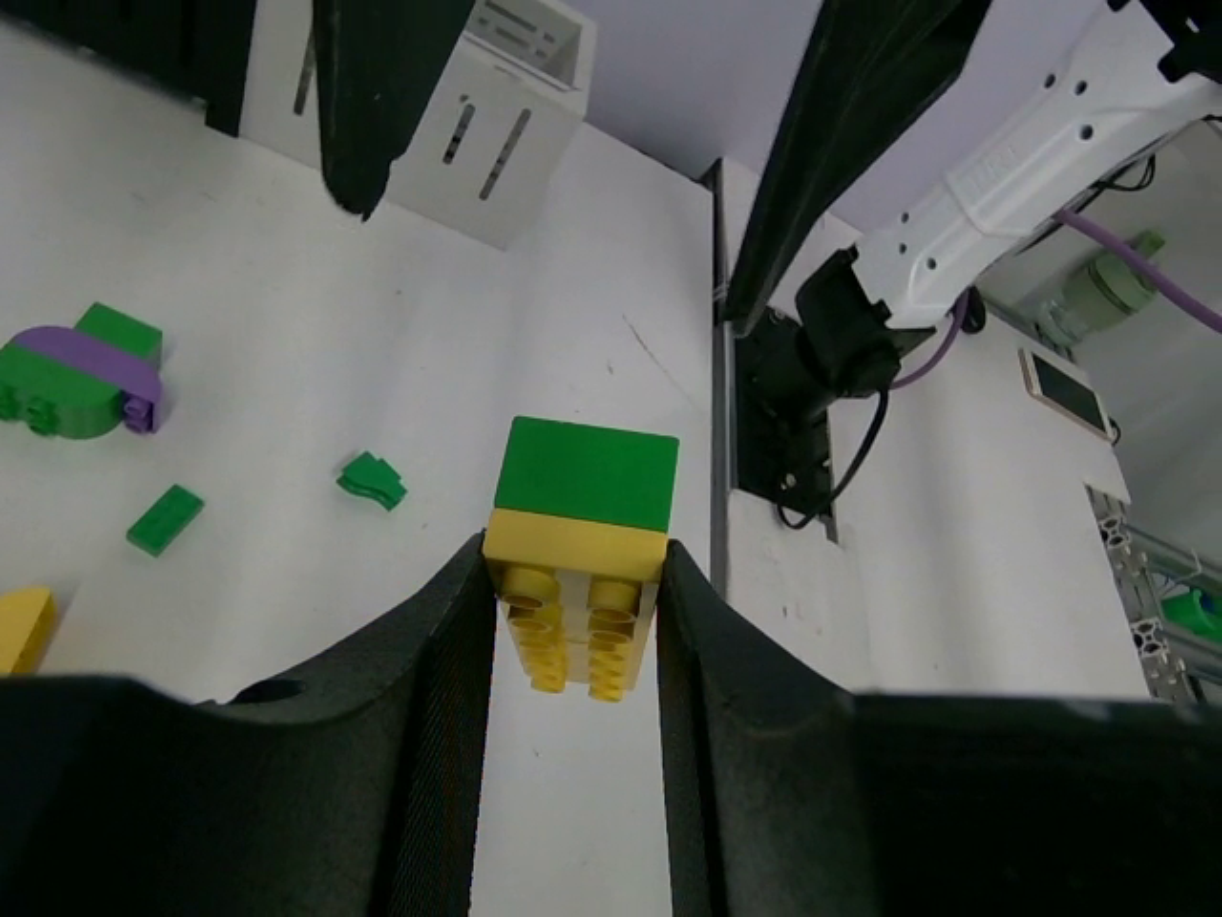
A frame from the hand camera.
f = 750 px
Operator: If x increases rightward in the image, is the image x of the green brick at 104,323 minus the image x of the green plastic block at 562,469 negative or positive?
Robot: negative
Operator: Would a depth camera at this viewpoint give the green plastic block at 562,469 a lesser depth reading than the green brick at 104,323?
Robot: yes
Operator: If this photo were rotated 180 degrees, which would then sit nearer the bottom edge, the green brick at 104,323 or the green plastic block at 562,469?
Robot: the green brick
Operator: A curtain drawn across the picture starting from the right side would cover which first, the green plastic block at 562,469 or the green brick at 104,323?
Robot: the green plastic block
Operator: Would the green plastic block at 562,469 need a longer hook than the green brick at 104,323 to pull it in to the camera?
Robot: no
